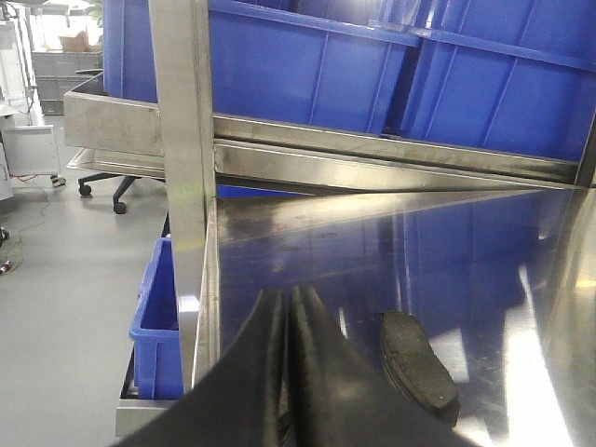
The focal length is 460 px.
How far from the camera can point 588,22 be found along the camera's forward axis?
691 mm

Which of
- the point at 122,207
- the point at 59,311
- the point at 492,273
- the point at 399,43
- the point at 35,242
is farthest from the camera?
the point at 122,207

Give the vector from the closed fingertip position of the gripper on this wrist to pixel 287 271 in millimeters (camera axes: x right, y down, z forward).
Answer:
(-1, 35, 318)

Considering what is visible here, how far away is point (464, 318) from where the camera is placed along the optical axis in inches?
15.00

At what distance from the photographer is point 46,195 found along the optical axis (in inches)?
101.96

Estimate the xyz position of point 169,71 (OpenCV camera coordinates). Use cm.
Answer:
(-14.0, -15.7, 54.8)

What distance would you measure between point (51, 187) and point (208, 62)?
2.514 metres

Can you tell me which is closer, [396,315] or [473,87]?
[396,315]

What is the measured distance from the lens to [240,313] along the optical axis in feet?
1.232

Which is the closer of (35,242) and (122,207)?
(35,242)

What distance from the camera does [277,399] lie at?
0.077 meters

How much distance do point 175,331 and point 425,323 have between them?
54.1 centimetres

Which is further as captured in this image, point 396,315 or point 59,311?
point 59,311

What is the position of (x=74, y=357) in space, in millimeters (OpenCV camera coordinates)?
(-656, 473, 1421)

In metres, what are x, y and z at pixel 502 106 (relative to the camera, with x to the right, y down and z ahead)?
(0.339, -0.153, 0.731)

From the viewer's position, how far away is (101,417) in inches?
47.98

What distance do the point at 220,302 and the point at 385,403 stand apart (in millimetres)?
334

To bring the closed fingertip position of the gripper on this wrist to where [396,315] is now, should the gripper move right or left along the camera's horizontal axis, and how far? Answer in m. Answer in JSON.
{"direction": "right", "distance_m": 0.086}

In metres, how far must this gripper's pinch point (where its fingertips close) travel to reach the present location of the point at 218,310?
0.272

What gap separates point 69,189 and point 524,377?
276.5cm

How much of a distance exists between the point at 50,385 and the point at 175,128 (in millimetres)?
1105

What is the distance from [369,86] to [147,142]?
0.353m

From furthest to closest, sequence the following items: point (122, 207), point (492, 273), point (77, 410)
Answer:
point (122, 207)
point (77, 410)
point (492, 273)

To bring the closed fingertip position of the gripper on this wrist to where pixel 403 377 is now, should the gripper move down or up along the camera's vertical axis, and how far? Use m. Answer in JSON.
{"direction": "down", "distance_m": 0.086}

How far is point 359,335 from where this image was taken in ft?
1.153

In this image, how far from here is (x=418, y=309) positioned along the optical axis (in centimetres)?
38.8

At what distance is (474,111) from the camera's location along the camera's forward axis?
72.8 cm
